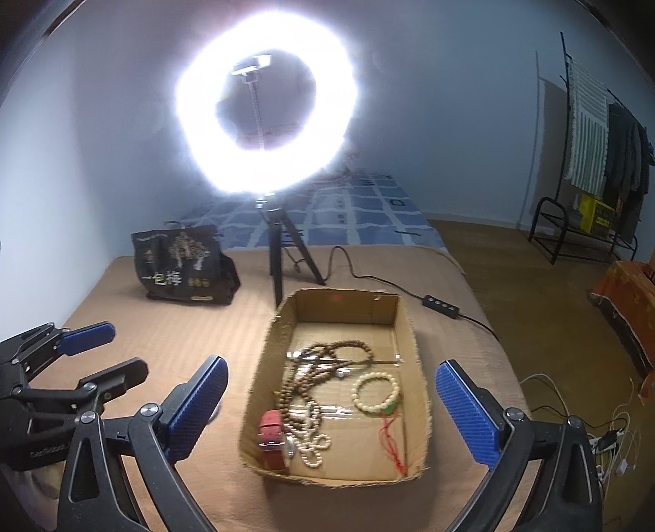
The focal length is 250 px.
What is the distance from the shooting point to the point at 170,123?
2.422ft

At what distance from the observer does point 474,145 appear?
51.80 inches

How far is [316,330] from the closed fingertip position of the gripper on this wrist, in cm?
25.5

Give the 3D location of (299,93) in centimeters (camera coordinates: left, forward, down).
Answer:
(4.0, 25.9, -25.0)

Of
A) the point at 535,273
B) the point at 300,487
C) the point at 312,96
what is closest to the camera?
the point at 300,487

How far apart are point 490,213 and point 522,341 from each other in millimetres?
1248

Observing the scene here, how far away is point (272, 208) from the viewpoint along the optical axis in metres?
0.388

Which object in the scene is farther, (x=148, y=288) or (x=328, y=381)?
(x=148, y=288)

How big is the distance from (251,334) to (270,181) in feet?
0.785

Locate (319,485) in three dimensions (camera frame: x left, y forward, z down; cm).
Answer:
(0.8, 15.5, 16.1)

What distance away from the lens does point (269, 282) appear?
0.503 m

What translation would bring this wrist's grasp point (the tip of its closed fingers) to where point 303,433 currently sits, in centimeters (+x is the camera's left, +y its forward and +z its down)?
(3.0, 11.2, 12.7)

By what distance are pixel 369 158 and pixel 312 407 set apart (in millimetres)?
1556

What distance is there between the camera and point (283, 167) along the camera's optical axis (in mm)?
330

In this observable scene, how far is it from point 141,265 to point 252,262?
26.3 cm

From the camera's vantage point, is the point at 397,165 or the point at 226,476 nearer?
the point at 226,476

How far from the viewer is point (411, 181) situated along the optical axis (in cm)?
153.4

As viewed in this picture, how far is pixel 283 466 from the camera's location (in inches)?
7.28

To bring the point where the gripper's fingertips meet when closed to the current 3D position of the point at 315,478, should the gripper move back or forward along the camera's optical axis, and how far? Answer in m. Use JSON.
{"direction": "forward", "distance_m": 0.074}

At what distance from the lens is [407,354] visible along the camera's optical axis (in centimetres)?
29.6

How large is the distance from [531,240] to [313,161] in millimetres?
1876

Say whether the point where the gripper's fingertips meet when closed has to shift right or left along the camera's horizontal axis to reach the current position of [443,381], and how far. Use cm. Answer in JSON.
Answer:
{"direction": "right", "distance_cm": 5.0}

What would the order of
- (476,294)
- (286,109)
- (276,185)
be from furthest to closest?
(476,294) > (276,185) > (286,109)

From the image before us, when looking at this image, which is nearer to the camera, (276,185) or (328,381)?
(328,381)

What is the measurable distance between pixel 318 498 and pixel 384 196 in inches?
42.31

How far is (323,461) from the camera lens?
219 millimetres

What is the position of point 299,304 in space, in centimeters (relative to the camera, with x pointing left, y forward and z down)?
(4.6, 38.1, 3.0)
